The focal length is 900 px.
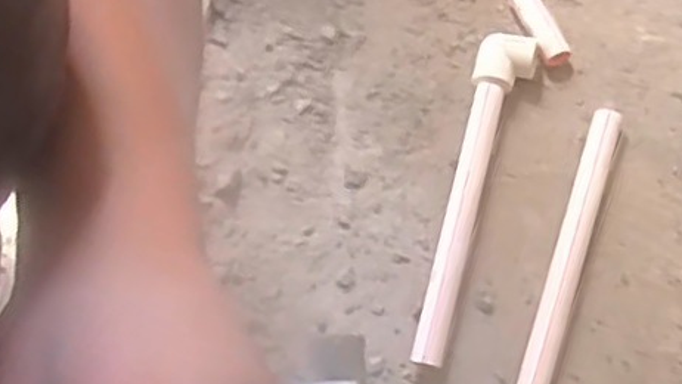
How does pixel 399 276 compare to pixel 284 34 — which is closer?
pixel 399 276

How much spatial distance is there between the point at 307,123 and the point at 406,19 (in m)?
0.112

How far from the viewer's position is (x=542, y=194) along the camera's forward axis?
0.626m

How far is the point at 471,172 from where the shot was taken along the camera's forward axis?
63.2cm

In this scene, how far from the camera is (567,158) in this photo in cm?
63.1

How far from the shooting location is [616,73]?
64.7 centimetres

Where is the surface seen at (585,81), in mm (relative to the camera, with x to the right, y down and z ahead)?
(179, -81, 649)

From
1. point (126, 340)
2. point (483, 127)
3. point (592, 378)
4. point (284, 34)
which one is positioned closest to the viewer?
point (126, 340)

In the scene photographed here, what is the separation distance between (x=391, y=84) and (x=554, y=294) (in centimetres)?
19.5

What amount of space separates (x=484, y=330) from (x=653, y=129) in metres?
0.189

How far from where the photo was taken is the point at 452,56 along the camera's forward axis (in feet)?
2.197

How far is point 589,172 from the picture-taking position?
0.623 m

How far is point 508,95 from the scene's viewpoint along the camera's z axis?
64.9 cm

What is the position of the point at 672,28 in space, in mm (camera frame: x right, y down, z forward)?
(246, -121, 651)

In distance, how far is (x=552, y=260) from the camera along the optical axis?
0.604 meters

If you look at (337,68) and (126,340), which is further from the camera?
(337,68)

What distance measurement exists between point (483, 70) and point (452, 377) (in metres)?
0.217

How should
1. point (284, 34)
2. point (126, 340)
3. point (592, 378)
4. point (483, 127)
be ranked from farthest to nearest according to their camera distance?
point (284, 34)
point (483, 127)
point (592, 378)
point (126, 340)

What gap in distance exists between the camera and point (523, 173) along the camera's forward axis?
63.2 centimetres

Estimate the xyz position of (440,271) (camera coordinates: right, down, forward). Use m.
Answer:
(0.068, 0.054, 0.612)

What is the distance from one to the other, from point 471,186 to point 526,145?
5.1cm

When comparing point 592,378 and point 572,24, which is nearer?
point 592,378

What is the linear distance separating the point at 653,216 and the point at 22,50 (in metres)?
0.478
